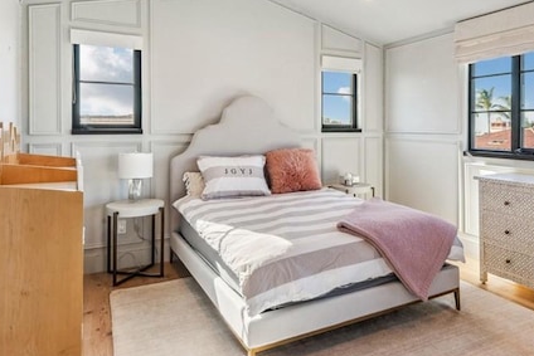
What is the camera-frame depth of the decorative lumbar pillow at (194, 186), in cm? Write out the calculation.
Opposite edges: (193, 171), (193, 197)
Actual span parallel to the image plane ≈ 23.6 cm
Span in the image = 197 - 171 = 26 px
Focal length ≈ 420 px
Depth = focal length * actual span / span in the image = 420 * 23.6 / 26 = 381.2 cm
